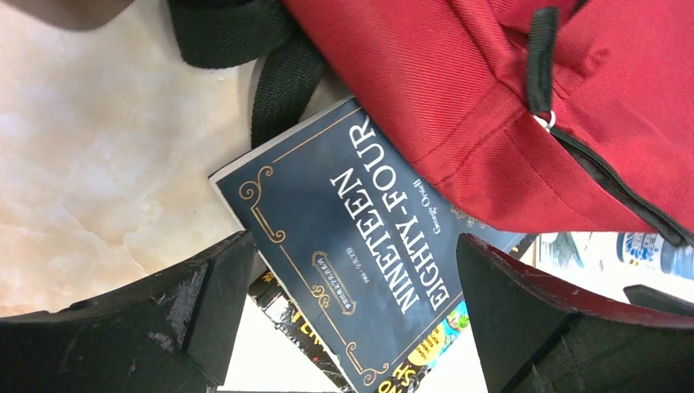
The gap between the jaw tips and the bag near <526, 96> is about eleven centimetres.
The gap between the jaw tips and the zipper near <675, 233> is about nineteen centimetres.
